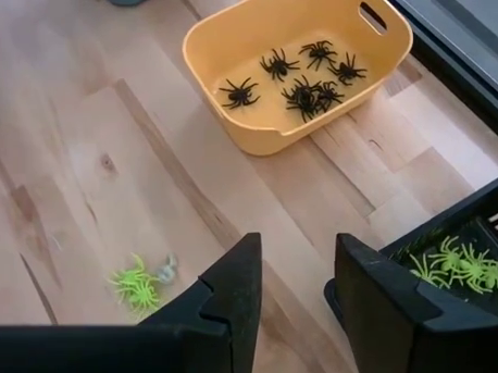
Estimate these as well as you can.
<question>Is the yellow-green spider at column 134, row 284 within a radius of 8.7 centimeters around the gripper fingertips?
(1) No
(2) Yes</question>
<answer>1</answer>
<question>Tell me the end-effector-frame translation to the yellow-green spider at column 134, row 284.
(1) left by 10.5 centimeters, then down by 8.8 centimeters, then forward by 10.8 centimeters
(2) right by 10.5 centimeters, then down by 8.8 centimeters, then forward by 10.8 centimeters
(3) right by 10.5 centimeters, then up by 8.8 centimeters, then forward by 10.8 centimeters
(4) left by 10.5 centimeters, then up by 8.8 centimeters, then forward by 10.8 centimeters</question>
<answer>1</answer>
